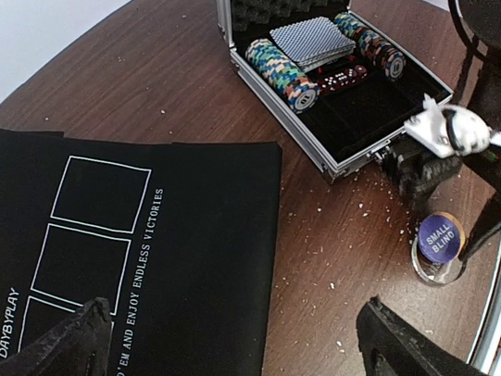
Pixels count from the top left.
Query: If the robot turned its wrist camera as little as possible so that the purple disc ended up dead centre, would it turn right or left?
Result: right
Query: Which way should the purple disc slide to reach the nearer side edge of the photo, right or left?
Result: right
Query: If the camera rolled a half turn around its lens axis, which side of the image would the silver case near (331, 169) be on, right or left?
Result: left
